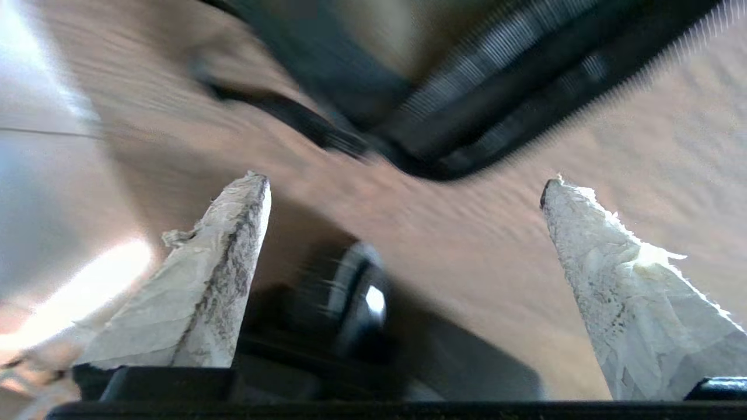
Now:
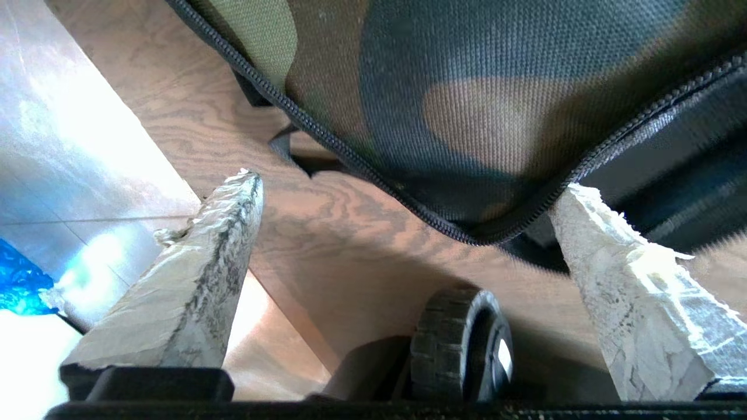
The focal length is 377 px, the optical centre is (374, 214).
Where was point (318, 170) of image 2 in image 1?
[229, 102]
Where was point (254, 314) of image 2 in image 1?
[130, 258]
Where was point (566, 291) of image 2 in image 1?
[434, 250]
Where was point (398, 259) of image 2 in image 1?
[294, 207]
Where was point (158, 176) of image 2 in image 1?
[38, 79]
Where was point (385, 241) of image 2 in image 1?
[284, 187]
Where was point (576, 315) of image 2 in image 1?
[439, 274]
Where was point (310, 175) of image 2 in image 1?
[220, 106]
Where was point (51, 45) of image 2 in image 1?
out of view
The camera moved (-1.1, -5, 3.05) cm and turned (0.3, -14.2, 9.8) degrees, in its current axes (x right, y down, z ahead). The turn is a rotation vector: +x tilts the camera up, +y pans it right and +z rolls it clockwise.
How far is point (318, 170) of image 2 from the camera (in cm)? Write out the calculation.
Same point in image 1: (229, 102)
Lens distortion: small
Without the rotation = (229, 102) rotated by (-0.3, 14.2, -9.8) degrees = (313, 128)
Parallax in y = 128 - 170 = -42 px
Pixels from centre = 128 - 214 = -86 px
Depth = (focal length * move down - pixels from centre * move ahead) / parallax = (377 * (-5) - (-86) * 3.05) / (-42) = (-1885 - (-262.3)) / (-42) = -1622.7 / (-42) = 38.6 cm
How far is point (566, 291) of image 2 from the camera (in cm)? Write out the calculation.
Same point in image 1: (434, 250)
Lens distortion: small
Without the rotation = (434, 250) rotated by (-0.3, 14.2, -9.8) degrees = (542, 235)
Parallax in y = 235 - 291 = -56 px
Pixels from centre = 235 - 214 = 21 px
Depth = (focal length * move down - pixels from centre * move ahead) / parallax = (377 * (-5) - 21 * 3.05) / (-56) = (-1885 - 64.05) / (-56) = -1949.05 / (-56) = 34.8 cm
